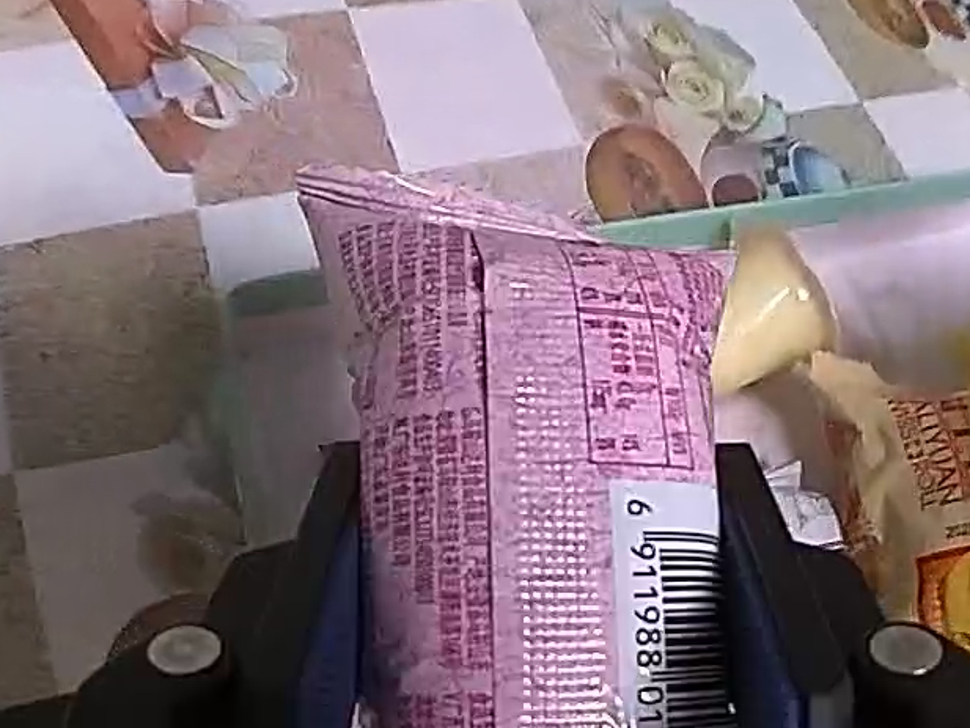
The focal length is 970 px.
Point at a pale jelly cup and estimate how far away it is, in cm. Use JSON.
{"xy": [764, 321], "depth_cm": 24.4}
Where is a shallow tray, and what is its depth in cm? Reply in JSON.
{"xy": [851, 206], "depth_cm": 29.1}
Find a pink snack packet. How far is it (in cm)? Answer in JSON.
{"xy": [538, 560], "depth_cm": 9.4}
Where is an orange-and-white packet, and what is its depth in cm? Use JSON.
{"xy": [928, 494], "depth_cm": 21.2}
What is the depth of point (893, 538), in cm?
21.0
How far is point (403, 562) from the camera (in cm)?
9.6
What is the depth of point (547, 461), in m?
0.098
